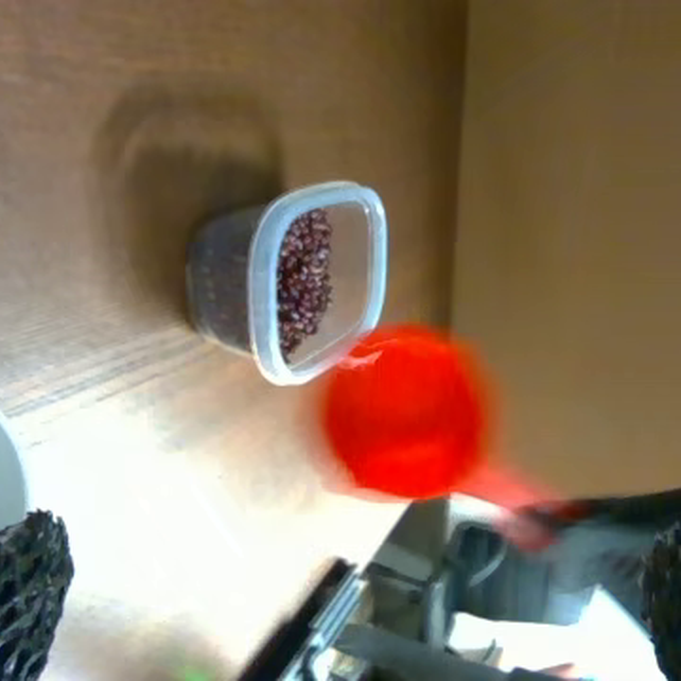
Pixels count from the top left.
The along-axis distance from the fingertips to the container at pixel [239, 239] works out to 0.277 m.
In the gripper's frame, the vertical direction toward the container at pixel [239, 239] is down.
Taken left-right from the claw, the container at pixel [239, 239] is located 0.075 m left.
